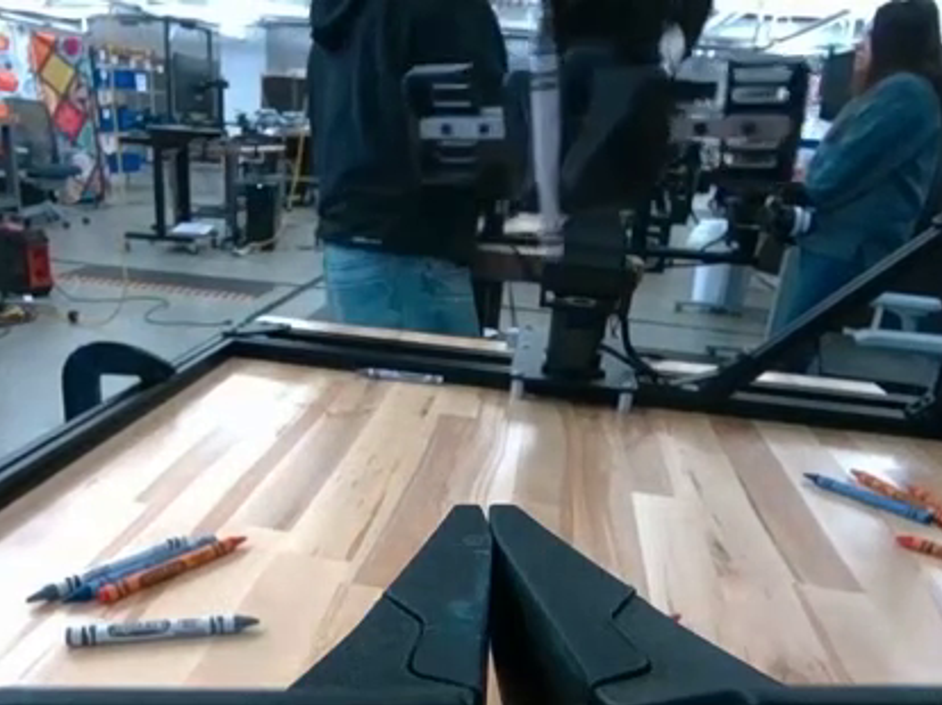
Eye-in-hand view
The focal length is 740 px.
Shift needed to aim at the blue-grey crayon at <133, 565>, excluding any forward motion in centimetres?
17.6 to the left, 16.6 down

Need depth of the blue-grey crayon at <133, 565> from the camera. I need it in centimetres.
41.7

